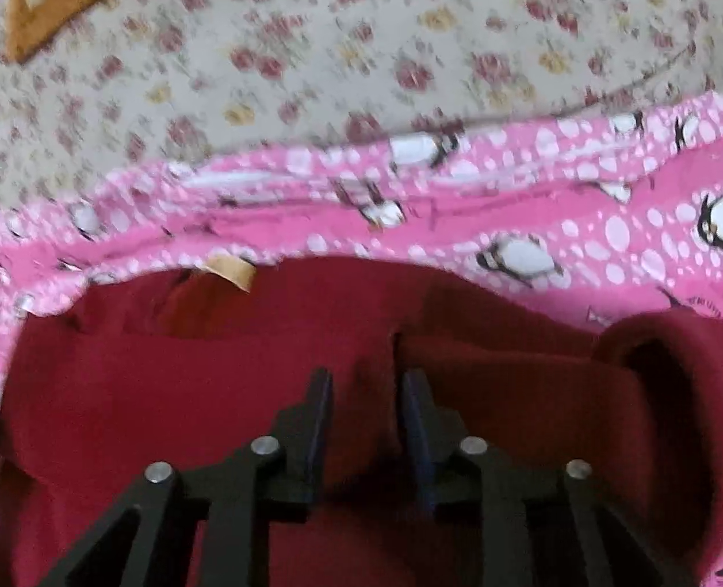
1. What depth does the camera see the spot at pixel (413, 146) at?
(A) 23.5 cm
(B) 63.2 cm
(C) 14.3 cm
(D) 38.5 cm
A
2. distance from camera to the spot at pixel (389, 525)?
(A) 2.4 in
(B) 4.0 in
B
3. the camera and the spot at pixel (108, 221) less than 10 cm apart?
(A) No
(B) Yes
A
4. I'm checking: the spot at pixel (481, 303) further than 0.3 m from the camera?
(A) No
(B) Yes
A
